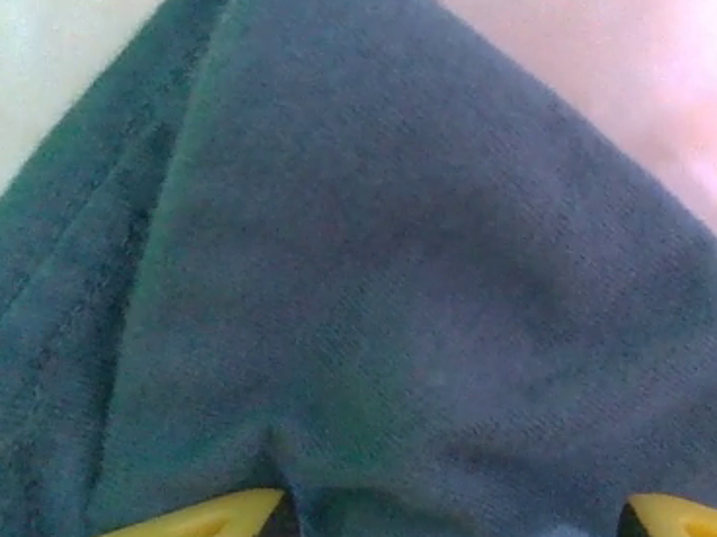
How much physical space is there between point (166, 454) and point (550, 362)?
48 millimetres

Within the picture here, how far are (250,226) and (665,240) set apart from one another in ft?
0.171

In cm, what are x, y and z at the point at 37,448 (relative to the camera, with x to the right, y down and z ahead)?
(-3.7, 2.1, 9.3)

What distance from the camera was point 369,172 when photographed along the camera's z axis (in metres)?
0.090

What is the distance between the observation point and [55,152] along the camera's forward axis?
9.1 centimetres

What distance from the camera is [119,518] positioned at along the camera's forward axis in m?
0.094

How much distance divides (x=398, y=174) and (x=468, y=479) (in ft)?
0.128

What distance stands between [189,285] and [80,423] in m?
0.021

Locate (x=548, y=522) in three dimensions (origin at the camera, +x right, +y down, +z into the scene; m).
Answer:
(0.025, 0.034, 0.100)

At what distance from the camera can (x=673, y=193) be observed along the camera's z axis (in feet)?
0.332

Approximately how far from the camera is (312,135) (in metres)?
0.088

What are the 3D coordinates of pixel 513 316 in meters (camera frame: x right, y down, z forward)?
(0.019, 0.006, 0.095)

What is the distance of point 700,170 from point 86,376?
8.3cm

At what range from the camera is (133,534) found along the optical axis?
0.268 feet

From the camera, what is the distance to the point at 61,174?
0.091m

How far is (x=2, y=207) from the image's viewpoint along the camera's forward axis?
3.58 inches

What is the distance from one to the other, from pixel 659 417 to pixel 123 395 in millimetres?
67

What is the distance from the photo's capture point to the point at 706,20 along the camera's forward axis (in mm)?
98
